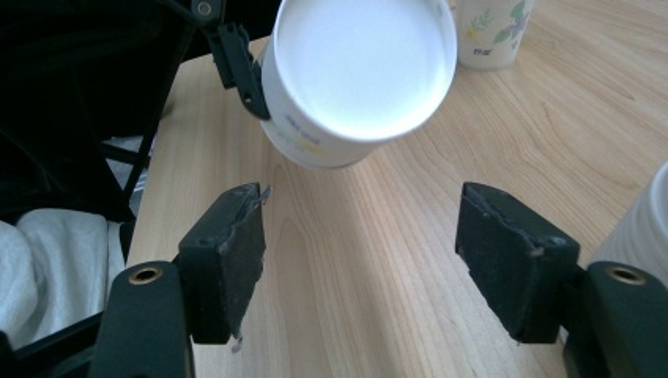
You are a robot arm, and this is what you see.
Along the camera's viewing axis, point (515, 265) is 7.2cm out.
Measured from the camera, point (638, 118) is 25.1cm away.
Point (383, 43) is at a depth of 10.2cm.
